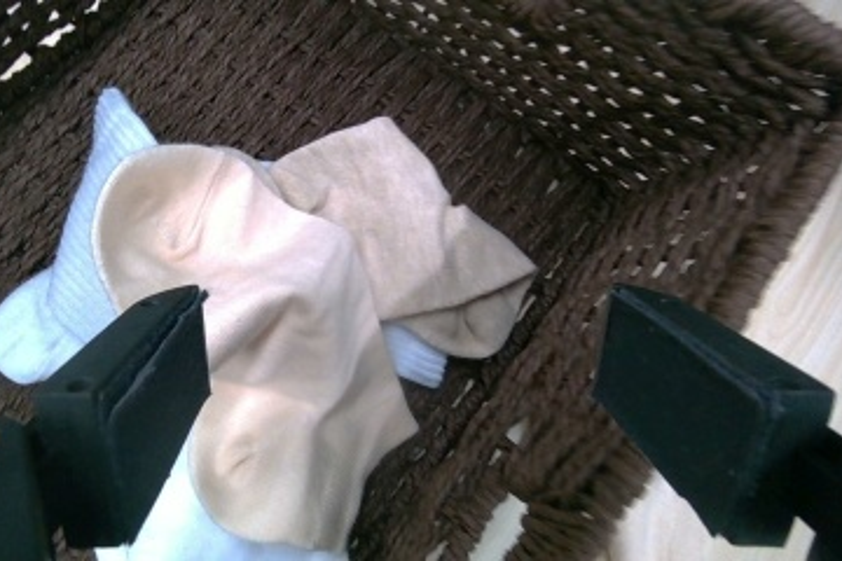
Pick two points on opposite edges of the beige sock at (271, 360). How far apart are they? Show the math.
Physical span ≈ 15.0 cm
Opposite edges: (176, 146), (348, 530)
Span in the image = √((348 - 176)² + (530 - 146)²) = 421 px
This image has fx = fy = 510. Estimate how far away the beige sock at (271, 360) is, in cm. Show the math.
Distance = focal length · physical span / span in the image = 510 · 15.0 / 421 = 18.2 cm
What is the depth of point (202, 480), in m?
0.183
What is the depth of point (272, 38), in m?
0.244
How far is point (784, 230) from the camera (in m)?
0.131
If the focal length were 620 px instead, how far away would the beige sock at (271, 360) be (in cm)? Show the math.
Distance = focal length · physical span / span in the image = 620 · 15.0 / 421 = 22.1 cm
